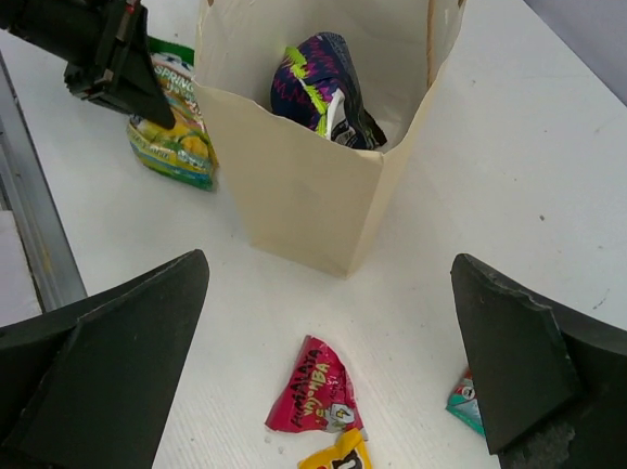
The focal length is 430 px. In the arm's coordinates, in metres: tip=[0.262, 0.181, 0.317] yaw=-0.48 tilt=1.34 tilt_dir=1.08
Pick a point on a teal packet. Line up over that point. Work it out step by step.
Teal packet: at (466, 400)
Spot straight below the gripper: (315, 361)
Error right in the picture ≈ 0.147 m
Error up in the picture ≈ -0.031 m
Picture right, in the arm's axes = (cos(yaw), sin(yaw)) = (cos(-0.48), sin(-0.48)) = (0.887, -0.462)
Picture up, in the arm's axes = (-sin(yaw), cos(yaw)) = (0.462, 0.887)
Move = error right · picture right + error up · picture up = 0.147 · (0.887, -0.462) + (-0.031) · (0.462, 0.887) = (0.116, -0.095) m
New position = tip + move = (0.262, 0.181) + (0.116, -0.095) = (0.378, 0.086) m
Distance to move = √(0.116² + (-0.095)²) = 0.150 m
Lined up to begin with (within 0.02 m)? 0.150 ≥ 0.02, so no
